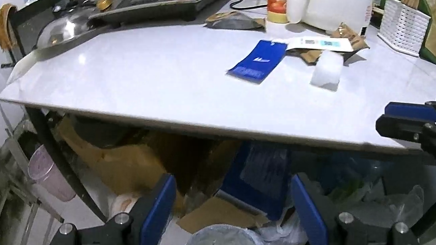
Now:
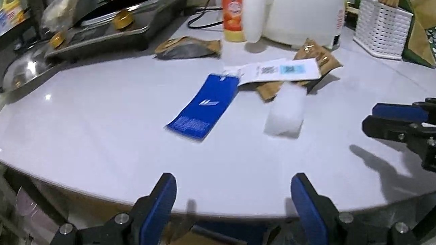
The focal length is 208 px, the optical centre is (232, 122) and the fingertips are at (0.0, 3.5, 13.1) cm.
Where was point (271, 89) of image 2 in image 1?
[313, 55]
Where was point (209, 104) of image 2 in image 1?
[262, 61]
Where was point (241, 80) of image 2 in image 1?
[289, 46]
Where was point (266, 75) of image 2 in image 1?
[309, 44]
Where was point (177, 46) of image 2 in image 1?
[226, 18]
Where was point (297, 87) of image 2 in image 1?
[336, 54]
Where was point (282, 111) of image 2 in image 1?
[326, 68]
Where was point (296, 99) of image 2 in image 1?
[336, 61]
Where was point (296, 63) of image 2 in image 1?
[332, 40]
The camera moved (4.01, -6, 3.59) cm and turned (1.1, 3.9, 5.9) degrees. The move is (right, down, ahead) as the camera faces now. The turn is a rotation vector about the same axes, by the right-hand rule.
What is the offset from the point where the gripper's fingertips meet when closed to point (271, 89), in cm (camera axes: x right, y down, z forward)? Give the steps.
In image 1: (313, 55)
Lens distortion: too large to triangulate
Depth ≈ 23.6 cm
Right of the camera = (x − centre x) × depth / focal length = (271 − 232) × 23.6 / 208 = 4.4 cm
Down from the camera = (y − centre y) × depth / focal length = (89 − 122) × 23.6 / 208 = -3.7 cm
Offset = (right, down, depth) − fingertips = (4.4, -3.7, 23.6) − (0.0, 3.5, 13.1) = (4.4, -7.2, 10.5) cm
Is that point where the fingertips would close? no
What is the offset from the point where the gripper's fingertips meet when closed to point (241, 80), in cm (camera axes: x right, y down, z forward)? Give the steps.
In image 1: (289, 46)
Lens distortion: too large to triangulate
Depth ≈ 25.7 cm
Right of the camera ≈ 1.2 cm
Down from the camera ≈ -5.4 cm
Offset = (right, down, depth) − fingertips = (1.2, -5.4, 25.7) − (0.0, 3.5, 13.1) = (1.2, -8.9, 12.6) cm
Is that point where the fingertips would close? no
